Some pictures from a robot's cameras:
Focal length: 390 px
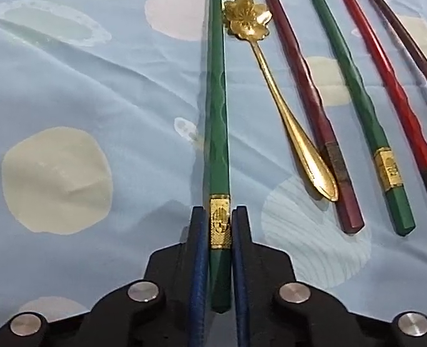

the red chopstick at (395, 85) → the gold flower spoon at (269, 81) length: 71 mm.
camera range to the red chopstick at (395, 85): 186 mm.
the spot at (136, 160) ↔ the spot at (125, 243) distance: 34 mm.
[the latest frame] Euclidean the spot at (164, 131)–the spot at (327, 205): 74 mm.
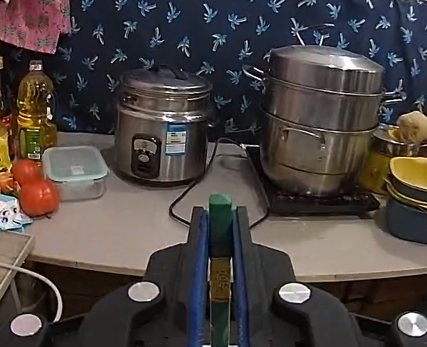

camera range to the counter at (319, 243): 791 mm.
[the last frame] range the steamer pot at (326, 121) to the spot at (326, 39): 424 mm.
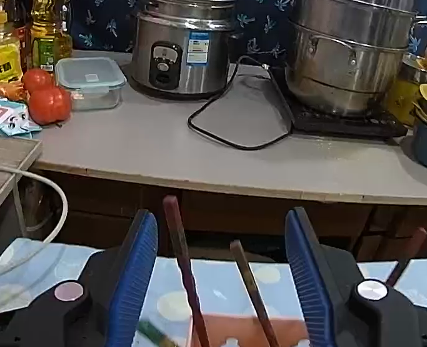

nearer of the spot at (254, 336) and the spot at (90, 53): The spot at (254, 336).
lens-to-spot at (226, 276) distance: 502 mm.
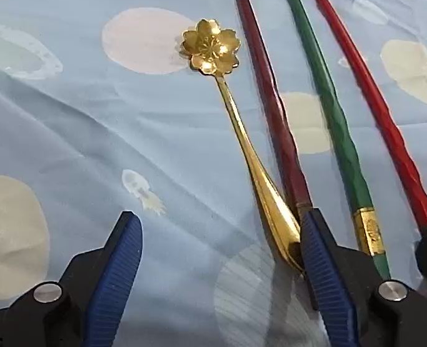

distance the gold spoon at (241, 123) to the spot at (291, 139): 22 mm.
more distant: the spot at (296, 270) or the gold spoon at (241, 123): The gold spoon at (241, 123).
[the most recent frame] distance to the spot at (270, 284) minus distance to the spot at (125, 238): 22 mm.
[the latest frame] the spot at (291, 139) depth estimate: 157 mm.
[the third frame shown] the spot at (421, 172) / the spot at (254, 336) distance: 621 mm.
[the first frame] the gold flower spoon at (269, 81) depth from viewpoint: 178 mm.
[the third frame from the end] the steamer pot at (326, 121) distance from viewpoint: 791 mm.
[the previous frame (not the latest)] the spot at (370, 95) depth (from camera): 790 mm.
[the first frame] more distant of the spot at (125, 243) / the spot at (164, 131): The spot at (164, 131).
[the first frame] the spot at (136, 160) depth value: 150 mm.
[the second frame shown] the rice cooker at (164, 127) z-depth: 879 mm.
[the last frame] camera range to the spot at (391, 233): 146 mm.
